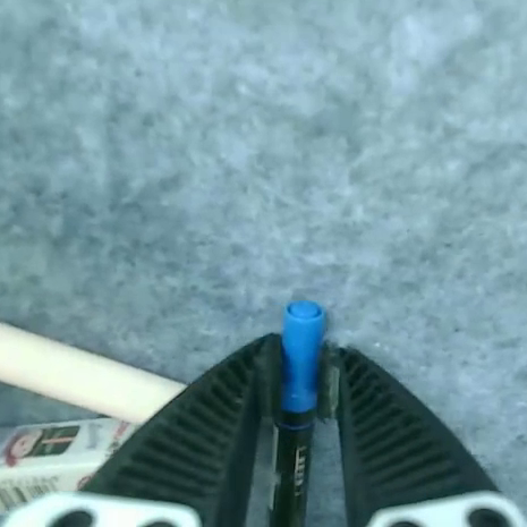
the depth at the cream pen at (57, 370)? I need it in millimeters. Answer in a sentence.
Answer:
Seen from the camera, the cream pen at (57, 370) lies at a depth of 116 mm.
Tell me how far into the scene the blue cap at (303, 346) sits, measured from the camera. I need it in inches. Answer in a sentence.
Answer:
Looking through the camera, the blue cap at (303, 346) is about 4.4 in away.
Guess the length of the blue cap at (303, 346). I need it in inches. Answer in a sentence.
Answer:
The length of the blue cap at (303, 346) is about 1.0 in.
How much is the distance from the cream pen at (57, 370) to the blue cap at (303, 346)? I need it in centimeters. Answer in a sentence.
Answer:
Taking depth into account, the cream pen at (57, 370) and the blue cap at (303, 346) are 5.6 cm apart.
